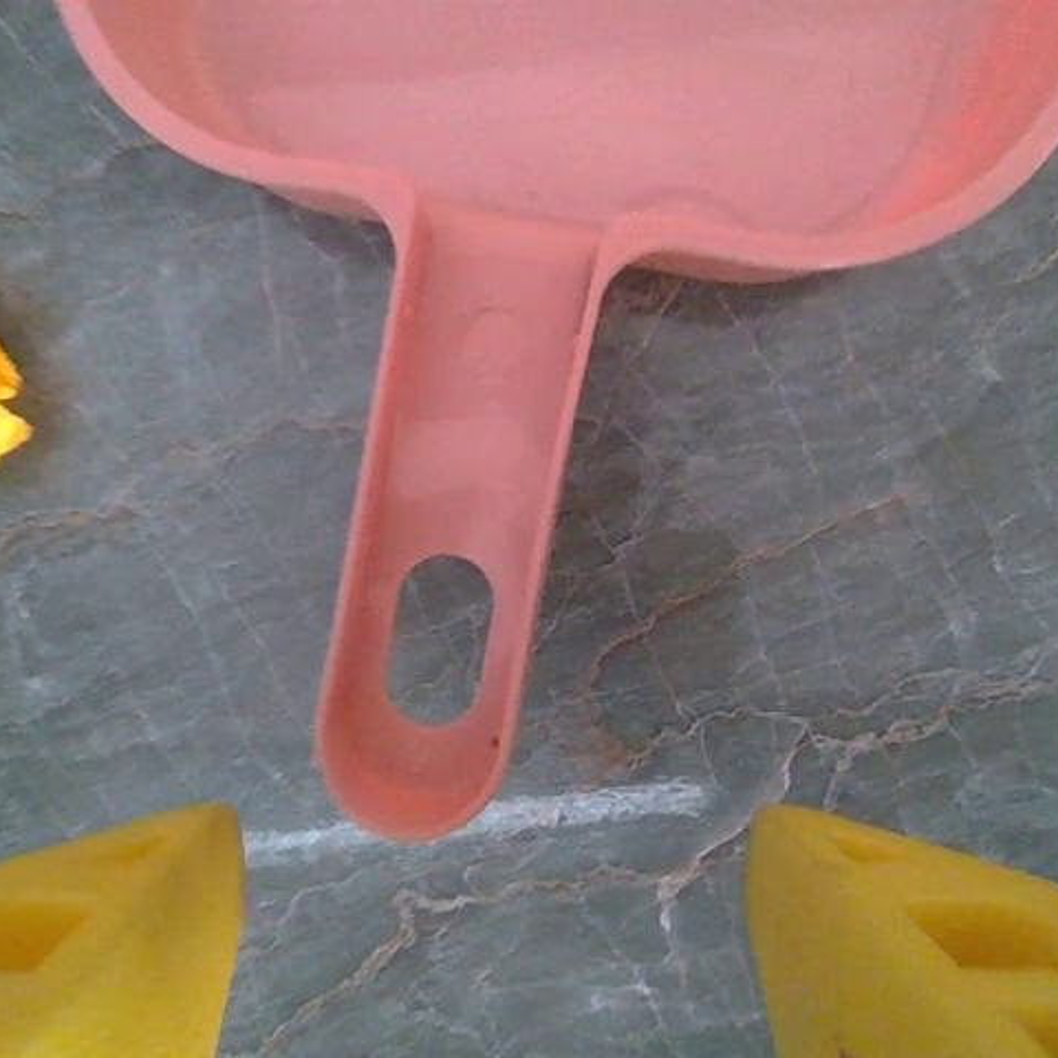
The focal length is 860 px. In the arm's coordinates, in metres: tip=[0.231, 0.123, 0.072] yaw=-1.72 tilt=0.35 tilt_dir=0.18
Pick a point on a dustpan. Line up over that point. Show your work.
Dustpan: pixel (618, 89)
Where the gripper would land: (508, 795)
Gap right in the picture ≈ 0.013 m
Gap up in the picture ≈ 0.097 m
Picture right, in the arm's axes = (cos(yaw), sin(yaw)) = (cos(-1.72), sin(-1.72)) = (-0.149, -0.989)
Picture up, in the arm's axes = (-sin(yaw), cos(yaw)) = (0.989, -0.149)
Move = gap right × picture right + gap up × picture up = 0.013 × (-0.149, -0.989) + 0.097 × (0.989, -0.149) = (0.094, -0.027) m
New position = tip + move = (0.231, 0.123) + (0.094, -0.027) = (0.325, 0.096) m
Distance to move = √(0.094² + (-0.027)²) = 0.098 m
Lined up to begin with (within 0.02 m)? 0.098 ≥ 0.02, so no
